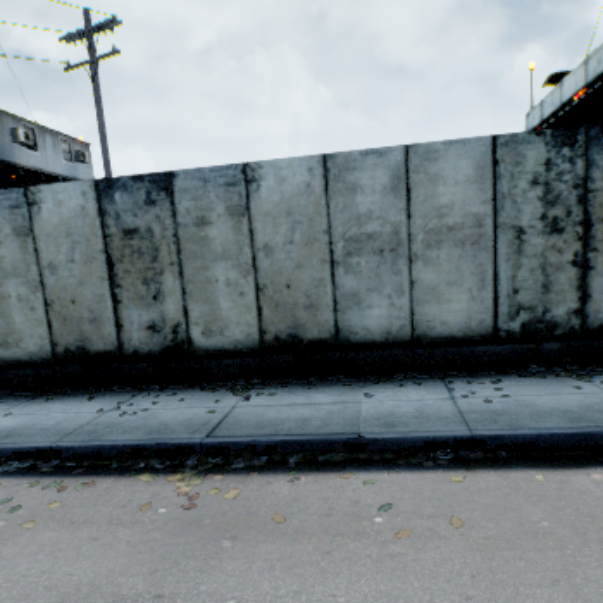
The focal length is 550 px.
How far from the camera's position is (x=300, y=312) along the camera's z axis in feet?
28.9

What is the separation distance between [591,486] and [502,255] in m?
4.36

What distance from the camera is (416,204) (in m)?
8.46

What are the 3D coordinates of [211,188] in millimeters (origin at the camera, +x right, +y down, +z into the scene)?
(-1413, -1700, 8854)

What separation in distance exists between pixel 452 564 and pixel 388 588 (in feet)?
1.73

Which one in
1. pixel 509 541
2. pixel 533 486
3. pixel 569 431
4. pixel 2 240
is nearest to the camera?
pixel 509 541

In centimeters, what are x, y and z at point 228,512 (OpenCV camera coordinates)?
(-64, 185, 461)

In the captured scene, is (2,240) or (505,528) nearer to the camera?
(505,528)

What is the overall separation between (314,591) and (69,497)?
3004 millimetres

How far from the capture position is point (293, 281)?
8.79 m

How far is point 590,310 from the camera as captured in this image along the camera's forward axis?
825 cm

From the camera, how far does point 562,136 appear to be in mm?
8144

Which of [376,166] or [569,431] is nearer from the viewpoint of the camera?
[569,431]

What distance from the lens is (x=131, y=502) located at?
4.97 meters

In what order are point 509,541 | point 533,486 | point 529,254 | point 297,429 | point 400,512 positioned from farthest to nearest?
point 529,254 > point 297,429 > point 533,486 > point 400,512 > point 509,541

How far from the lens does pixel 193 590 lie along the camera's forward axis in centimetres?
346

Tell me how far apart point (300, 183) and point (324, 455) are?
4469 millimetres

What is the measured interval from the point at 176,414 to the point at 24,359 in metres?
3.88

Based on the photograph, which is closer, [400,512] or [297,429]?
[400,512]

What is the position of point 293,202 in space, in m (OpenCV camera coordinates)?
(-0.12, -1.46, 8.71)

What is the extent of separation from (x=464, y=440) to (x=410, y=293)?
3296 millimetres

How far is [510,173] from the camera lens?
8.26m

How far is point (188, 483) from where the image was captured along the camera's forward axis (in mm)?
5342
